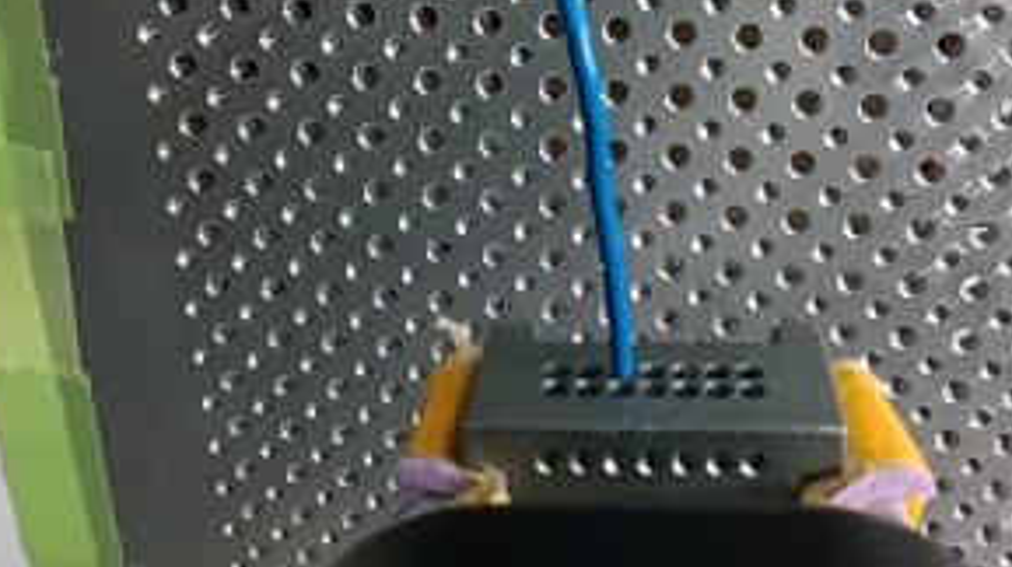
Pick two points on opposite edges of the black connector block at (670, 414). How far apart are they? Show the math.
Physical size ≈ 4.1 cm
Endpoints: (463, 414), (838, 414)
Size in the image = 838 − 463 = 375 px
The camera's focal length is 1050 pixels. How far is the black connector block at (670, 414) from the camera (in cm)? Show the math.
Depth = focal length × physical size ÷ size in the image = 1050 × 4.1 ÷ 375 = 11.5 cm
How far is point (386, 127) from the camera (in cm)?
34.5
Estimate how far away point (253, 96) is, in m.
0.345
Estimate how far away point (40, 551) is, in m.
0.442
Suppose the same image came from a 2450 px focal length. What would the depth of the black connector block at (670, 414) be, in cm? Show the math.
Depth = focal length × physical size ÷ size in the image = 2450 × 4.1 ÷ 375 = 26.8 cm
